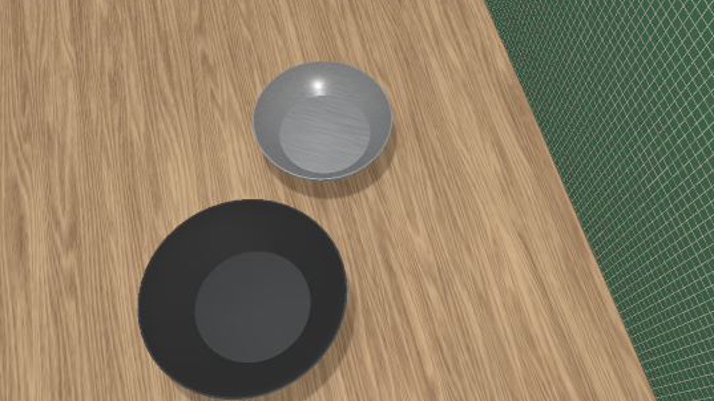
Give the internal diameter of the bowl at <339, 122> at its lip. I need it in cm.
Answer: 11 cm
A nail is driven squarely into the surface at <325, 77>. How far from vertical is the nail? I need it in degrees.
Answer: 52°
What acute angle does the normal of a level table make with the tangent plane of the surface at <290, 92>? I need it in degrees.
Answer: 42°
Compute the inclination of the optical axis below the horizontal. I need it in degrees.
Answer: 65°
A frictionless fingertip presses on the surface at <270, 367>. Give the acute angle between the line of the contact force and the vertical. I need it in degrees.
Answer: 46°
